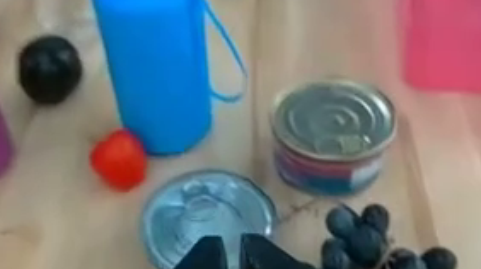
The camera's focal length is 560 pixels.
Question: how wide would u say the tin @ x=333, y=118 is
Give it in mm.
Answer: 76 mm

